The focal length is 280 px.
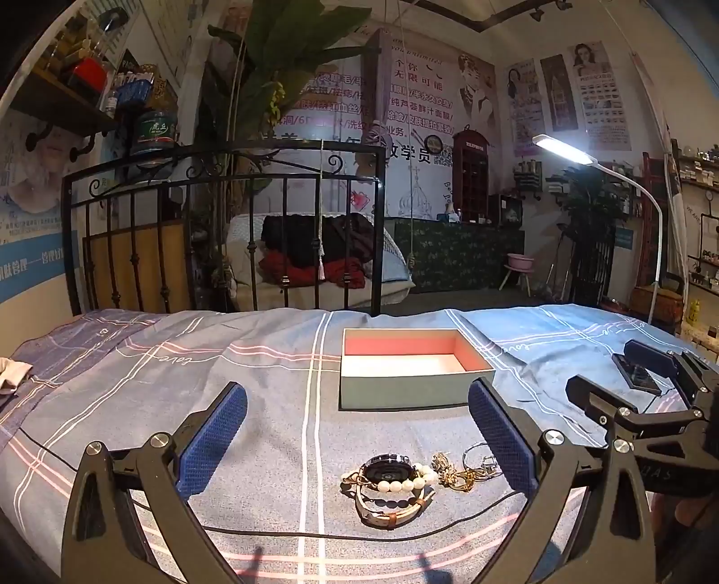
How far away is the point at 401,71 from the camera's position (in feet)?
7.792

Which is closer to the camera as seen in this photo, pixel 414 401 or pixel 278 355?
pixel 414 401

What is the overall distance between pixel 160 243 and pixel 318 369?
761mm

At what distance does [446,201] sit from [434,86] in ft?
5.102

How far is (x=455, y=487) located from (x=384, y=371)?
235 millimetres

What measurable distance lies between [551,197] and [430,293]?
1933mm

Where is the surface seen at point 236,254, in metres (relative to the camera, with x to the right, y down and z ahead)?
(-0.730, -0.286, 1.510)

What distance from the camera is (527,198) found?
286.2 cm

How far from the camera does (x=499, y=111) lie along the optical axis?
9.451 ft

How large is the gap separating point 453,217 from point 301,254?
1.914m

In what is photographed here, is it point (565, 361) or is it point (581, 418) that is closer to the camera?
point (581, 418)

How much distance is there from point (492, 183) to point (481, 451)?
3710 millimetres

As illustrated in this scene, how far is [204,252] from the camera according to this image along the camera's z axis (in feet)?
6.724

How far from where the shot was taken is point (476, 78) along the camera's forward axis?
266.7 centimetres

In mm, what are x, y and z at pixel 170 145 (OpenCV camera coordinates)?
(-960, -797, 986)

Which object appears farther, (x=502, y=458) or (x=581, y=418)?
(x=581, y=418)

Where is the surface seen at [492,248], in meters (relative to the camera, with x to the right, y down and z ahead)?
(1.508, -0.615, 2.821)

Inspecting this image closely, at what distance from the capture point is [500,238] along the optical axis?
284.1 cm

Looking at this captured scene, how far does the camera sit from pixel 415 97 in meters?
2.529

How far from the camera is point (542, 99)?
2.178 m

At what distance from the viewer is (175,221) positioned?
764 mm

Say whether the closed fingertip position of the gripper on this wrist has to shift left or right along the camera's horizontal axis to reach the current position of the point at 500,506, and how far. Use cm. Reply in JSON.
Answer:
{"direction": "right", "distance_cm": 11.7}

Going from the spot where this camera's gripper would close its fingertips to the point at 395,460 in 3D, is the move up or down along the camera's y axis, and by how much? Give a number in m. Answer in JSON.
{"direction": "down", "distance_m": 0.093}

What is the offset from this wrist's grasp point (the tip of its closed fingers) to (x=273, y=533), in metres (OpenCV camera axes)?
(-0.062, 0.132, 0.010)

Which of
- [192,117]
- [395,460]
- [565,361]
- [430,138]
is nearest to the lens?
[395,460]

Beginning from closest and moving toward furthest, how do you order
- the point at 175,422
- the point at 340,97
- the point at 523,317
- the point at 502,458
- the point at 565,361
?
the point at 502,458, the point at 175,422, the point at 565,361, the point at 523,317, the point at 340,97

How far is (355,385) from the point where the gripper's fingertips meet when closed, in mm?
193
